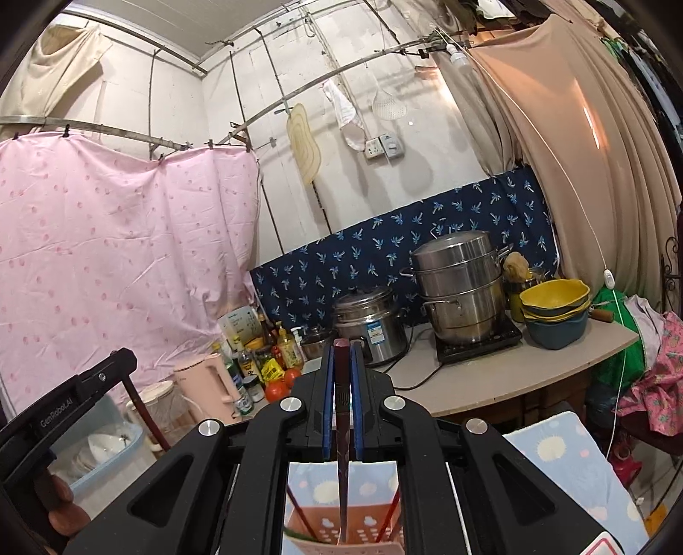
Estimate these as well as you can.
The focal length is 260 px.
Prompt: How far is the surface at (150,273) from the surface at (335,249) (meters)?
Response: Approx. 0.779 m

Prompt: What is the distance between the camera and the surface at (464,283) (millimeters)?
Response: Approx. 696 mm

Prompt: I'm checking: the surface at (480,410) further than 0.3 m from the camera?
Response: Yep

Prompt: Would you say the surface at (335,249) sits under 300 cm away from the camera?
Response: Yep

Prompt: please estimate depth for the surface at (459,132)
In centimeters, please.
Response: Approx. 101.7 cm

